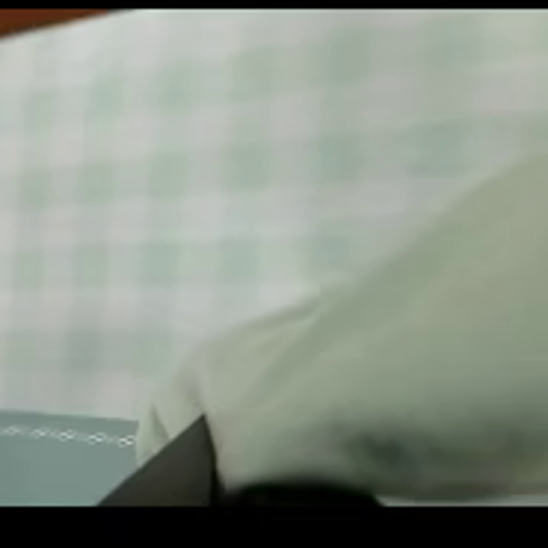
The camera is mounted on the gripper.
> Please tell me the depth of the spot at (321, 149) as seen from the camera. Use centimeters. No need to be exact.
Around 56 centimeters
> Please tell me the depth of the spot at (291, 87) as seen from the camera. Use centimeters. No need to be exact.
Around 58 centimeters
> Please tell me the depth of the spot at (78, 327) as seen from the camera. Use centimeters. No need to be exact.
Around 64 centimeters
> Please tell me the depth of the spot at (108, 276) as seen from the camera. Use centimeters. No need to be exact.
Around 63 centimeters
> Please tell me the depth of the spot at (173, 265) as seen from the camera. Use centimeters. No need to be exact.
Around 60 centimeters
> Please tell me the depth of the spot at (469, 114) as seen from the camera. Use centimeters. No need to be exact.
Around 52 centimeters
